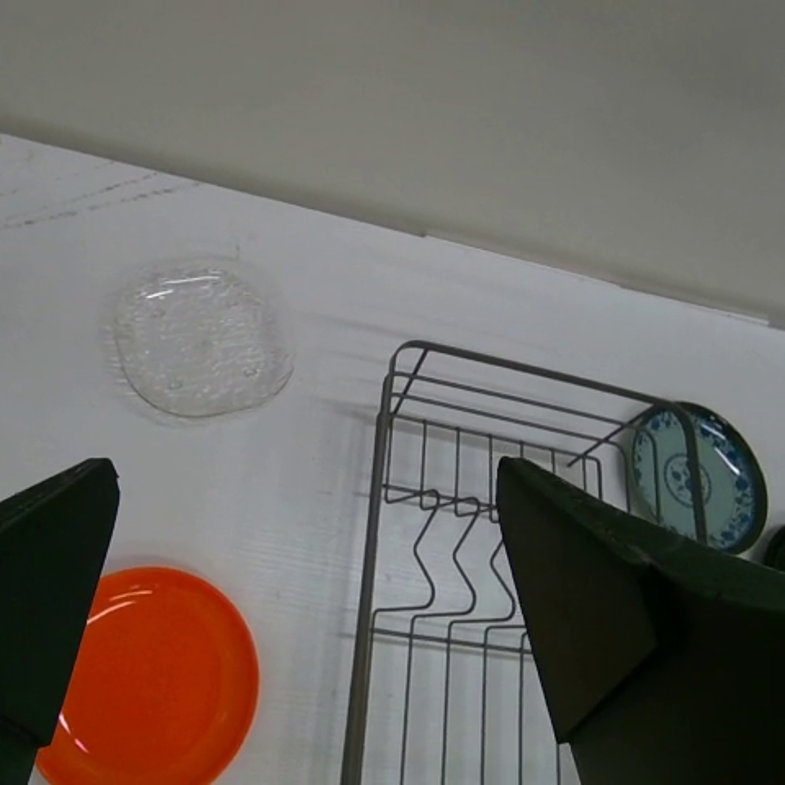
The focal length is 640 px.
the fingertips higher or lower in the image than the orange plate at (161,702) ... higher
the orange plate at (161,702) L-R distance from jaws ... 11 centimeters left
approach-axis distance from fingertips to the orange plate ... 3 centimeters
